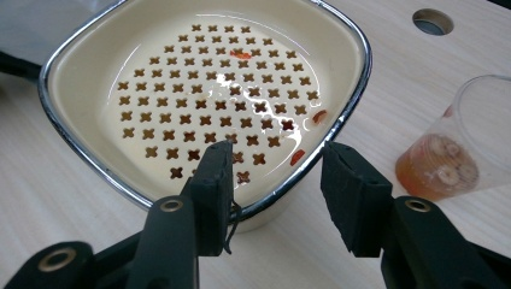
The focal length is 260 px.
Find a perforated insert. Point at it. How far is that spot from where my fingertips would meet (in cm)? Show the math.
Where the fingertips would meet: pixel (275, 164), depth ≈ 11.2 cm
Perforated insert: pixel (211, 95), depth ≈ 19.9 cm
Ahead = object depth - fingertip depth = 19.9 - 11.2 = 8.7 cm
Right of the fingertips ≈ -4.2 cm
Down from the fingertips ≈ -4.6 cm
Total distance = √(ahead² + right² + down²) = √(8.7² + (-4.2)² + (-4.6)²) = 10.7 cm
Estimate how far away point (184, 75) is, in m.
0.21
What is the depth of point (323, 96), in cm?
19.6
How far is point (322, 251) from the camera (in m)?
0.21
